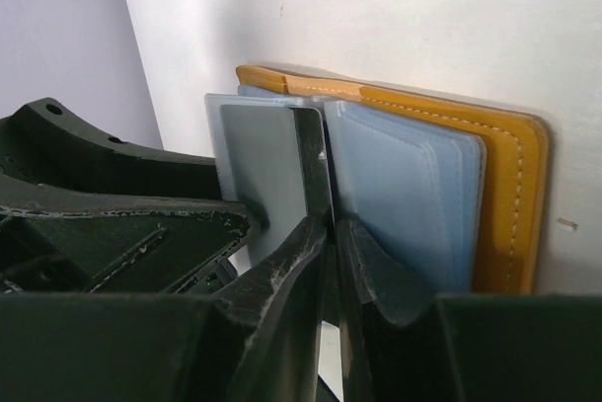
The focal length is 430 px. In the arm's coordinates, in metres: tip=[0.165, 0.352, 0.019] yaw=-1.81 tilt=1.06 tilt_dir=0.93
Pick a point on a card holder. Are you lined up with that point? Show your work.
Card holder: at (408, 161)
Going straight down, the gripper lands at: (332, 226)
Gap right in the image ≈ 0.032 m
Gap up in the image ≈ 0.040 m
Image right, in the arm's axes = (cos(yaw), sin(yaw)) = (cos(-1.81), sin(-1.81)) = (-0.237, -0.972)
Image up, in the arm's axes = (-sin(yaw), cos(yaw)) = (0.972, -0.237)
Move = gap right × image right + gap up × image up = 0.032 × (-0.237, -0.972) + 0.040 × (0.972, -0.237) = (0.031, -0.041) m
Goal = tip + move = (0.165, 0.352) + (0.031, -0.041) = (0.196, 0.311) m
Distance to move = √(0.031² + (-0.041)²) = 0.051 m
Lined up (within 0.02 m)? 0.051 ≥ 0.02, so no
